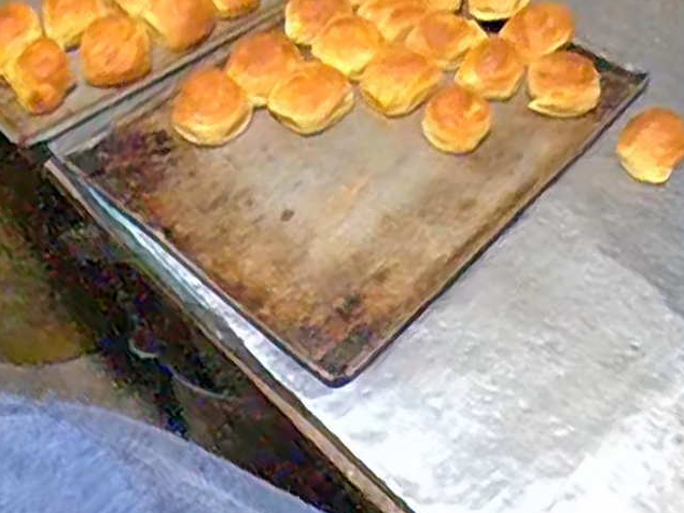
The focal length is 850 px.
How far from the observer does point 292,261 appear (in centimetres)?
69.6

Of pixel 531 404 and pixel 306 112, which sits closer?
pixel 531 404

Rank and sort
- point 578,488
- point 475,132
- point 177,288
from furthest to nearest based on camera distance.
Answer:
point 475,132 > point 177,288 > point 578,488

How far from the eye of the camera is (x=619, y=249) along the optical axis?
705 mm

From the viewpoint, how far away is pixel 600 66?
0.81 m

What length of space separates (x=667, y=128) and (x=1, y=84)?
1.974ft

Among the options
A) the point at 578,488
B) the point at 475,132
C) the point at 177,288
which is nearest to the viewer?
the point at 578,488

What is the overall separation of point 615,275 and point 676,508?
19.3cm

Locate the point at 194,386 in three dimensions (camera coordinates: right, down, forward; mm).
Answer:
(-113, 99, 661)

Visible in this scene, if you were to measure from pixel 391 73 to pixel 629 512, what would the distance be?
0.44 m

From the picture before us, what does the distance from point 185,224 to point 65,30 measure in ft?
0.80

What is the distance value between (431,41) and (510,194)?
18.3 centimetres

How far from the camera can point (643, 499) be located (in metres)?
0.58

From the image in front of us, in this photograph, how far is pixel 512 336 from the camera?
657mm

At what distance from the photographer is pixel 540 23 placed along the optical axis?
0.83m

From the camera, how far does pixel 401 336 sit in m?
0.66

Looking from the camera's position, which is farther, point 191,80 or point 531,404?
point 191,80

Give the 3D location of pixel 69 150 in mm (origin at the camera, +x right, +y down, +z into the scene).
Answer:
(-242, -95, 767)

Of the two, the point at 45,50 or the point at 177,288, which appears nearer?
the point at 177,288

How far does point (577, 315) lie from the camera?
66.7cm

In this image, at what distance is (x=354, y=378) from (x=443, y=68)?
1.080 feet

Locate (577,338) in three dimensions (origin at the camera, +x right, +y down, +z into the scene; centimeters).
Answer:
(18.3, 6.4, 65.4)

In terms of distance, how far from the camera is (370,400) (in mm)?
624
